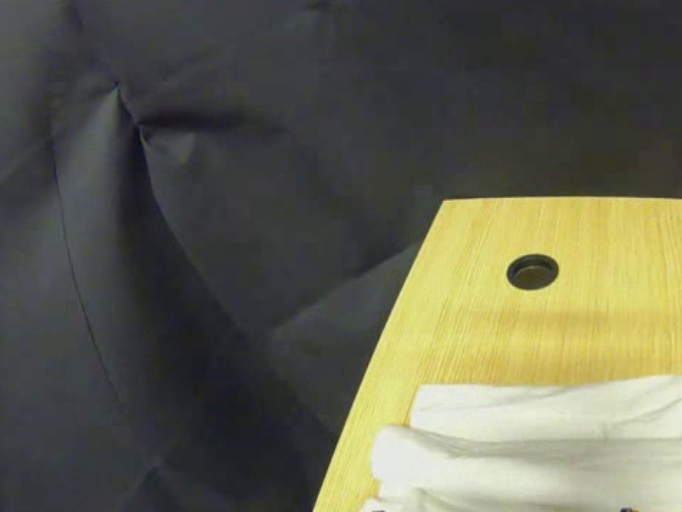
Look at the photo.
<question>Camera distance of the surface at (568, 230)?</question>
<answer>Roughly 45.6 centimeters from the viewpoint.</answer>
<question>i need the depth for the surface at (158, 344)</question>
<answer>Somewhere near 53.7 centimeters.</answer>
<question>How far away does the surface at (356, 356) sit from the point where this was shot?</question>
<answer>Maybe 62.8 centimeters.</answer>
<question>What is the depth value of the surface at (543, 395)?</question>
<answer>Roughly 31.5 centimeters.</answer>
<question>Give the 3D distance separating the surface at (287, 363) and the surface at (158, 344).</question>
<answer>They're about 19.1 centimeters apart.</answer>
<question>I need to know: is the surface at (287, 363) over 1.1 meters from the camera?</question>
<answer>no</answer>
